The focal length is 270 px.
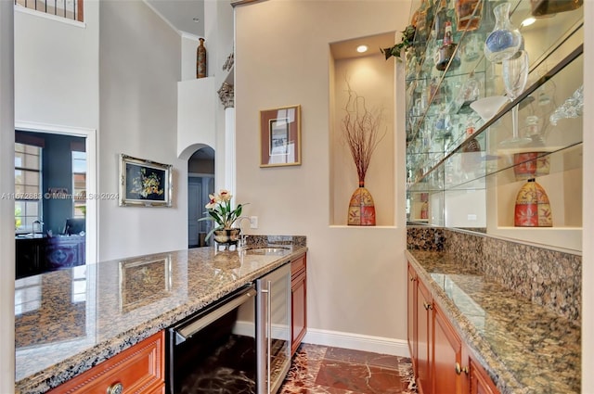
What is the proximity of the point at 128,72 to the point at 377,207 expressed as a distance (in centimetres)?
438

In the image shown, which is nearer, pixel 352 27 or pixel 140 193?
pixel 352 27

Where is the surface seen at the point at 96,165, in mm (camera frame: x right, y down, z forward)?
(-2795, -441, 3842)

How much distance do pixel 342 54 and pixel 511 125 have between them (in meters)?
2.17

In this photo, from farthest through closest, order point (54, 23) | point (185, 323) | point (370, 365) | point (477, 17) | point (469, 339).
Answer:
point (54, 23)
point (370, 365)
point (477, 17)
point (185, 323)
point (469, 339)

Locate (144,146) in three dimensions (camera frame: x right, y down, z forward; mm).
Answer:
(-2528, -830, 4551)

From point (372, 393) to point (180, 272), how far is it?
60.2 inches

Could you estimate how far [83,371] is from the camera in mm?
617

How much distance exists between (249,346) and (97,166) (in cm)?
373

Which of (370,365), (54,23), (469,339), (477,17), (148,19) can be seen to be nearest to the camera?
(469,339)

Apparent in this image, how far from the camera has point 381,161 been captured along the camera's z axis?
277 cm

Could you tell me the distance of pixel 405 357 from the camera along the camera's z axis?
2305 millimetres

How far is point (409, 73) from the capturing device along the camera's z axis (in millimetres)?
2352

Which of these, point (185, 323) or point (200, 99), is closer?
point (185, 323)

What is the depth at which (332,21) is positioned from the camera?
2.57m

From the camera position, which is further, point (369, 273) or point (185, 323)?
point (369, 273)

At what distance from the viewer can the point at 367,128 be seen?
2.82 metres

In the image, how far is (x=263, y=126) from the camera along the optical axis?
2.72 m

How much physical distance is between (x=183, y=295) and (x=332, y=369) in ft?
5.35

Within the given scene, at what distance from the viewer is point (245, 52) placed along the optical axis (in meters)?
2.84

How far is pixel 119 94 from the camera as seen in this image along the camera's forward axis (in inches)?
167

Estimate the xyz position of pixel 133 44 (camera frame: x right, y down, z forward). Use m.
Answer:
(-2.67, -2.49, 4.48)

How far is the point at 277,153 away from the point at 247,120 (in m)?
0.49
